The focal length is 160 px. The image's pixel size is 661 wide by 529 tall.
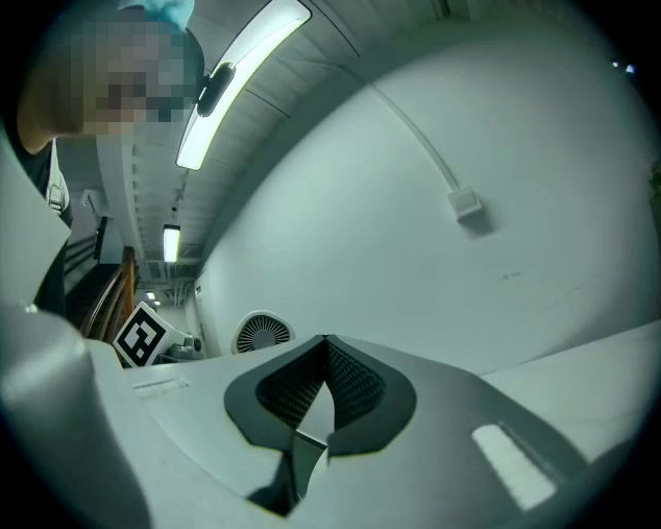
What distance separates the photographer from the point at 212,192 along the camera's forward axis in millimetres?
1544

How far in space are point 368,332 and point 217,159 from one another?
1888 millimetres

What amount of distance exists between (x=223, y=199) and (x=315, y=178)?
1684 mm

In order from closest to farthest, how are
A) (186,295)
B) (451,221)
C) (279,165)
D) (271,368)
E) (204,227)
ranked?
1. (271,368)
2. (451,221)
3. (279,165)
4. (204,227)
5. (186,295)

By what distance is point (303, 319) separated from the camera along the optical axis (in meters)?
0.806

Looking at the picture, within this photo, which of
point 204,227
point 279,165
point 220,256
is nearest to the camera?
point 279,165

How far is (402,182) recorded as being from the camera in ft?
1.659

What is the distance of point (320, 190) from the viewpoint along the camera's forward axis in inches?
29.45

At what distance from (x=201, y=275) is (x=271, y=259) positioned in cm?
265.8

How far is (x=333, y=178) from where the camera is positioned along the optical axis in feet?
2.306

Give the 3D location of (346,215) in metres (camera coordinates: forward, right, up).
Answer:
(0.654, 0.069, 0.210)

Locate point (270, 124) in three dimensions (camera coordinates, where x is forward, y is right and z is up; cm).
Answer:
(104.1, -51.6, 120.2)

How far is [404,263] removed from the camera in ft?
1.672

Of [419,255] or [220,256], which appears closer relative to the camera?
[419,255]

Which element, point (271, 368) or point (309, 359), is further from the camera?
point (309, 359)

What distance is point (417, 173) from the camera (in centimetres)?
47.1

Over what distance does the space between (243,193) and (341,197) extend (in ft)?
4.118

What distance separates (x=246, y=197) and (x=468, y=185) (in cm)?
161.9

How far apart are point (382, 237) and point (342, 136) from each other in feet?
1.897

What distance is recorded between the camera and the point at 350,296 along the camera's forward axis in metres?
0.637

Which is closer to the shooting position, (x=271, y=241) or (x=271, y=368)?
(x=271, y=368)

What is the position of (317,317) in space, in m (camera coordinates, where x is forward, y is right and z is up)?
(0.747, -0.064, -0.261)

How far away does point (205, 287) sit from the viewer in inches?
92.03
